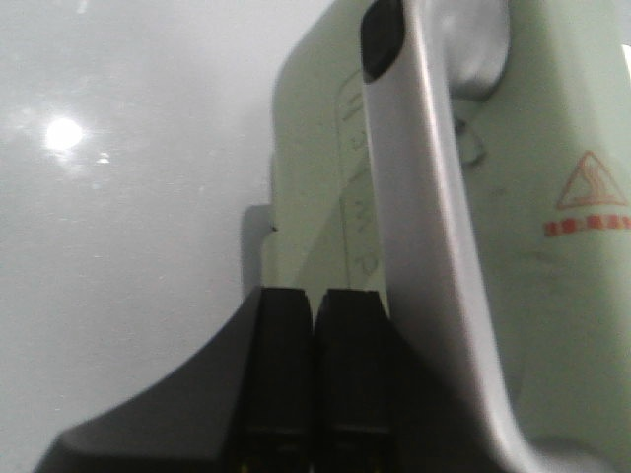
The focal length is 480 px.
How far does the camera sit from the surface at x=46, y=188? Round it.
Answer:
0.30m
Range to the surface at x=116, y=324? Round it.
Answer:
0.29m
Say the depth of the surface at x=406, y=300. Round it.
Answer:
0.10m
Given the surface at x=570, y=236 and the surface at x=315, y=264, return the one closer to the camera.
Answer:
The surface at x=570, y=236
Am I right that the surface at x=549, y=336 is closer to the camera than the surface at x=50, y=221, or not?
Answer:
Yes
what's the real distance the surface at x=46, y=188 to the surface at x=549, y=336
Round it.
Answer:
0.29m
